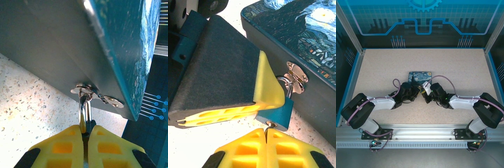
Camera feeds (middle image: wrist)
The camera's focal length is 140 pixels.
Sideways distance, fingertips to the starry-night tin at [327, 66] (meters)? right by 0.046 m
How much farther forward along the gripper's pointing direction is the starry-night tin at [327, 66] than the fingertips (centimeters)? about 3.2 cm
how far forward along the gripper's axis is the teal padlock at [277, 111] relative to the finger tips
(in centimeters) about 1.1 cm
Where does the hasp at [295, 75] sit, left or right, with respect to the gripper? right
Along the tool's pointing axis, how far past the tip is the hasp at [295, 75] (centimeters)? about 4.3 cm
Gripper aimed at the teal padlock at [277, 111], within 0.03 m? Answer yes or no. yes
